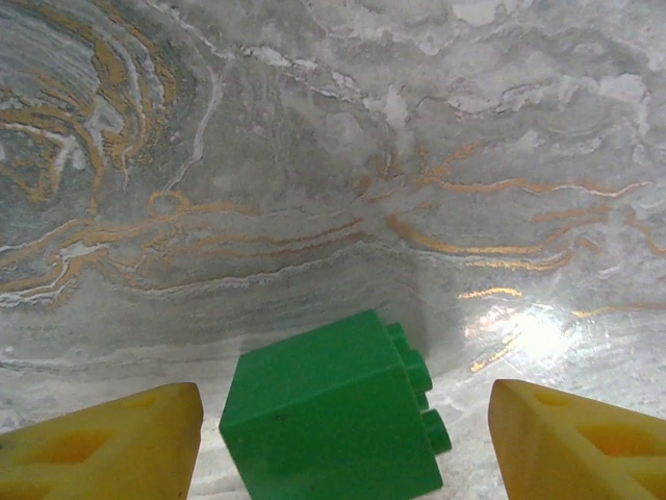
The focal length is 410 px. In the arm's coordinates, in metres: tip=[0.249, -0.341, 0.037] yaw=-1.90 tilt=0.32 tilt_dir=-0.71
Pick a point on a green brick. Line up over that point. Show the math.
Green brick: pixel (333, 416)
Where the gripper would land: (343, 404)
Gap right in the picture ≈ -0.004 m
Gap up in the picture ≈ 0.004 m
Picture right, in the arm's axes = (cos(yaw), sin(yaw)) = (cos(-1.90), sin(-1.90)) = (-0.323, -0.946)
Picture up, in the arm's axes = (-sin(yaw), cos(yaw)) = (0.946, -0.323)
Move = gap right × picture right + gap up × picture up = -0.004 × (-0.323, -0.946) + 0.004 × (0.946, -0.323) = (0.005, 0.002) m
Target = tip + move = (0.249, -0.341) + (0.005, 0.002) = (0.254, -0.339) m
Distance to move = √(0.005² + 0.002²) = 0.005 m
Lined up to begin with (within 0.02 m)? 0.005 < 0.02, so yes
